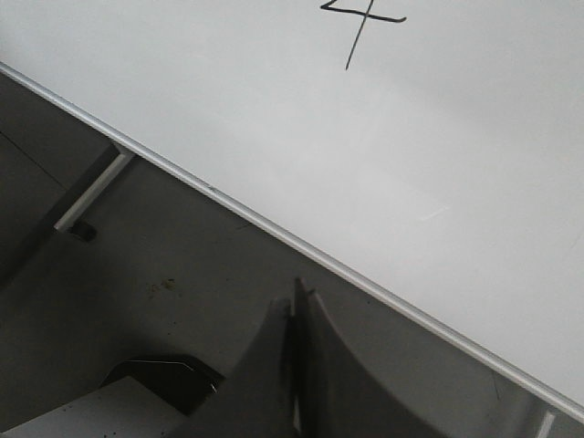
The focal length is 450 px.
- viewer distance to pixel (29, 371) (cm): 107
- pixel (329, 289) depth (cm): 109
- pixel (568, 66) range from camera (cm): 30
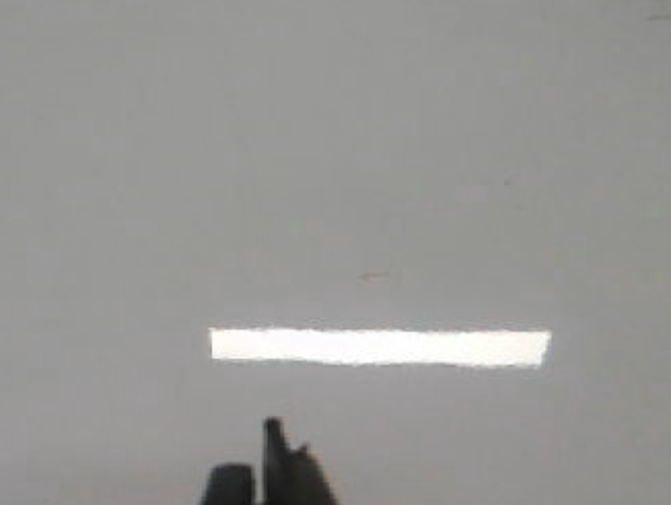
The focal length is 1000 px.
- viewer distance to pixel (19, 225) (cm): 33
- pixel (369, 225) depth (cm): 33
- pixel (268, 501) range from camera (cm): 11
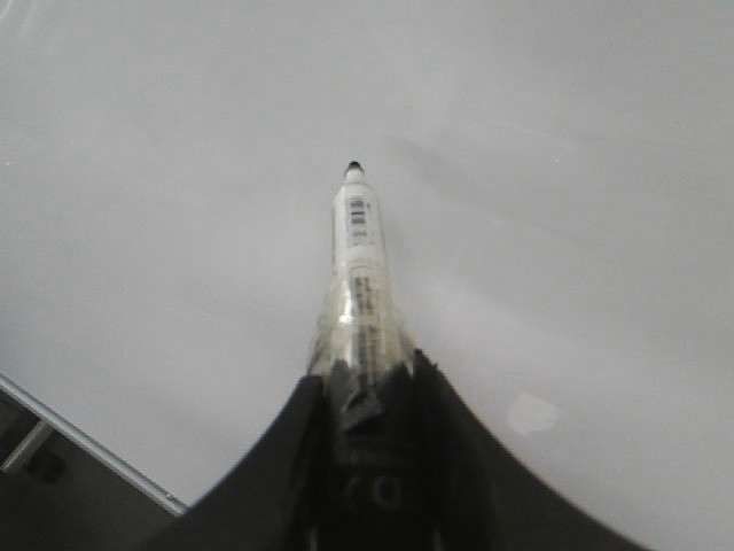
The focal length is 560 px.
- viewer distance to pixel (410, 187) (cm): 25
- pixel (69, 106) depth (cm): 35
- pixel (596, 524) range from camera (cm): 7
